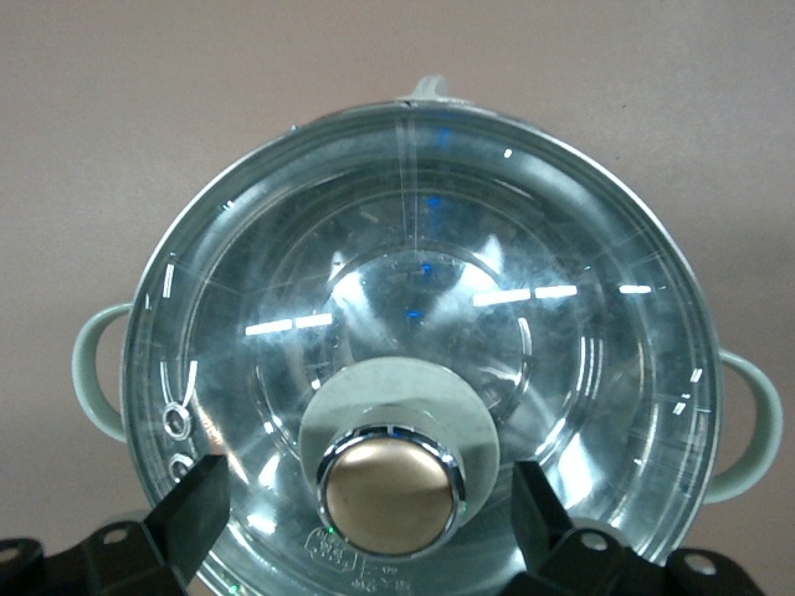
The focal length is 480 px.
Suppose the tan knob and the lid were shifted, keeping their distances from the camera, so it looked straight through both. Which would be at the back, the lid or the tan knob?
the lid
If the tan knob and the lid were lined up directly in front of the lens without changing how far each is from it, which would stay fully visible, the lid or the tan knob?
the tan knob
